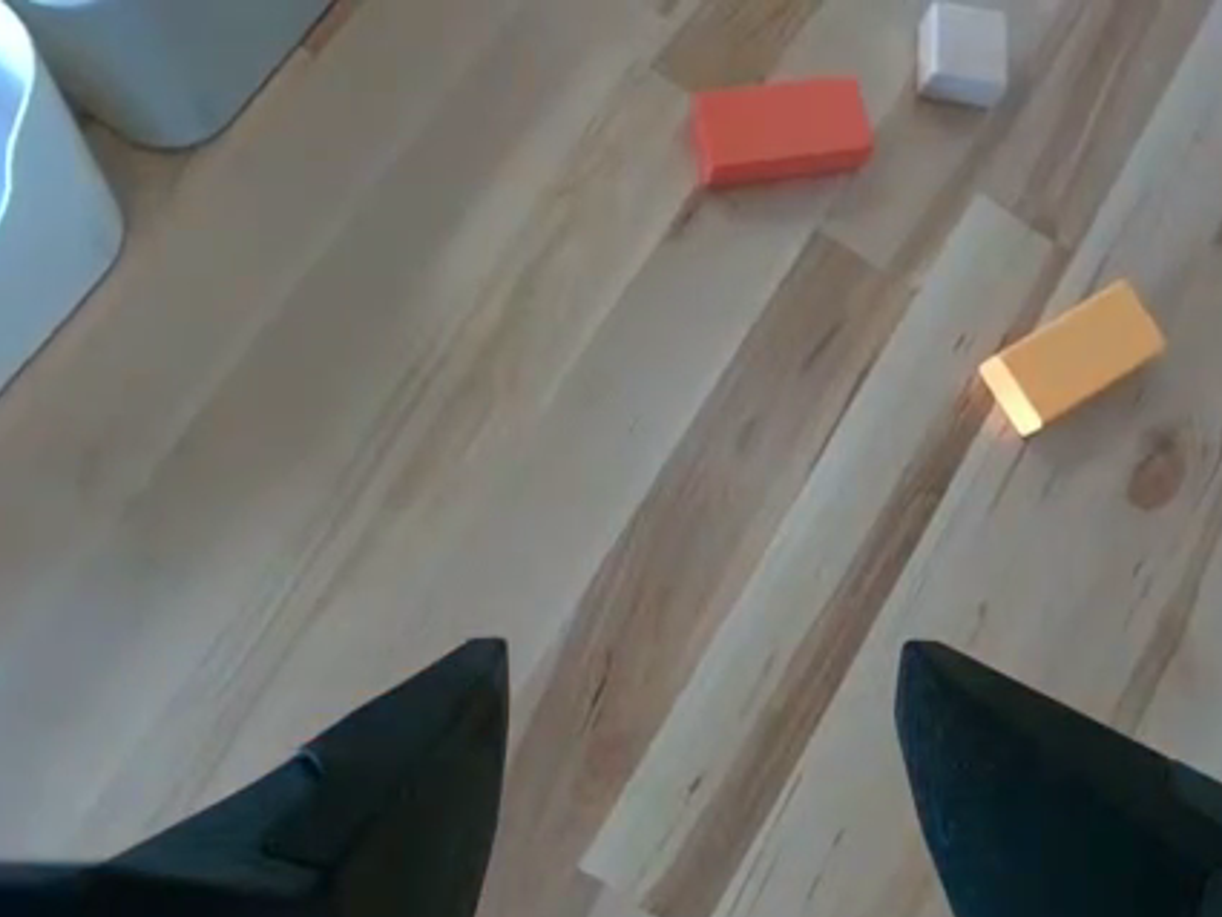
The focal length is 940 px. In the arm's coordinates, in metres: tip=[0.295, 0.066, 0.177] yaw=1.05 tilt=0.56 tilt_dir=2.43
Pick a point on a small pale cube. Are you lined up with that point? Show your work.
Small pale cube: at (976, 84)
Spot straight below the gripper: (595, 708)
Gap right in the image ≈ 0.137 m
Gap up in the image ≈ 0.224 m
Image right, in the arm's axes = (cos(yaw), sin(yaw)) = (cos(1.05), sin(1.05)) = (0.498, 0.867)
Image up, in the arm's axes = (-sin(yaw), cos(yaw)) = (-0.867, 0.498)
Move = gap right * image right + gap up * image up = 0.137 * (0.498, 0.867) + 0.224 * (-0.867, 0.498) = (-0.126, 0.230) m
New position = tip + move = (0.295, 0.066) + (-0.126, 0.230) = (0.169, 0.296) m
Distance to move = sqrt((-0.126)^2 + 0.230^2) = 0.262 m
Lined up (within 0.02 m)? 0.262 >= 0.02, so no
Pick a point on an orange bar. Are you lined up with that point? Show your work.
Orange bar: at (783, 130)
Spot straight below the gripper: (595, 708)
Gap right in the image ≈ 0.062 m
Gap up in the image ≈ 0.196 m
Image right, in the arm's axes = (cos(yaw), sin(yaw)) = (cos(1.05), sin(1.05)) = (0.498, 0.867)
Image up, in the arm's axes = (-sin(yaw), cos(yaw)) = (-0.867, 0.498)
Move = gap right * image right + gap up * image up = 0.062 * (0.498, 0.867) + 0.196 * (-0.867, 0.498) = (-0.139, 0.151) m
New position = tip + move = (0.295, 0.066) + (-0.139, 0.151) = (0.156, 0.217) m
Distance to move = sqrt((-0.139)^2 + 0.151^2) = 0.205 m
Lined up (within 0.02 m)? 0.205 >= 0.02, so no
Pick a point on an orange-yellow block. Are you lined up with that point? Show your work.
Orange-yellow block: at (1065, 363)
Spot straight below the gripper: (595, 708)
Gap right in the image ≈ 0.160 m
Gap up in the image ≈ 0.116 m
Image right, in the arm's axes = (cos(yaw), sin(yaw)) = (cos(1.05), sin(1.05)) = (0.498, 0.867)
Image up, in the arm's axes = (-sin(yaw), cos(yaw)) = (-0.867, 0.498)
Move = gap right * image right + gap up * image up = 0.160 * (0.498, 0.867) + 0.116 * (-0.867, 0.498) = (-0.021, 0.196) m
New position = tip + move = (0.295, 0.066) + (-0.021, 0.196) = (0.274, 0.262) m
Distance to move = sqrt((-0.021)^2 + 0.196^2) = 0.197 m
Lined up (within 0.02 m)? 0.197 >= 0.02, so no
